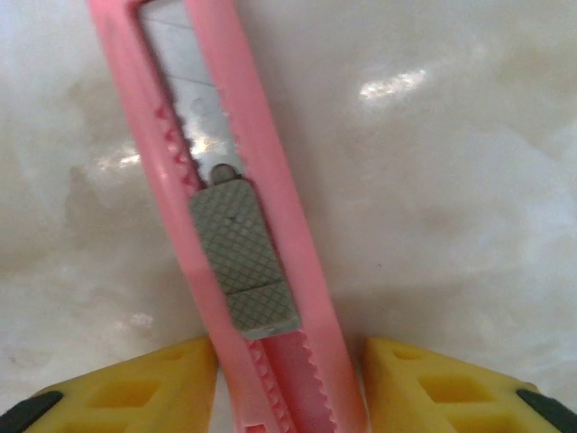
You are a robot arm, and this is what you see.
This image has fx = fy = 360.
Query: So how far is the pink box cutter at (235, 226) from point (207, 287) in centimetres? Answer in JSON.
Result: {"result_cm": 1.5}
Query: how far away is the pink box cutter at (235, 226) from the camera in this shot
(Unit: centimetres) Answer in JSON.
Result: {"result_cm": 7.0}
Query: what is distance of point (426, 66) to the camera
(Unit: centimetres) Answer in JSON.
Result: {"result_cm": 7.2}
Query: Determine whether point (556, 278) is located at a distance greater than 6cm from the camera. Answer in JSON.
Result: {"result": true}
Query: Determine the distance from point (105, 61) to point (427, 409). (Unit: centimetres) Answer in JSON.
Result: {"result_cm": 9.0}
Query: Can you tell how far point (207, 287) is from the camera in centimetres? Answer in JSON.
Result: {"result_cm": 7.5}
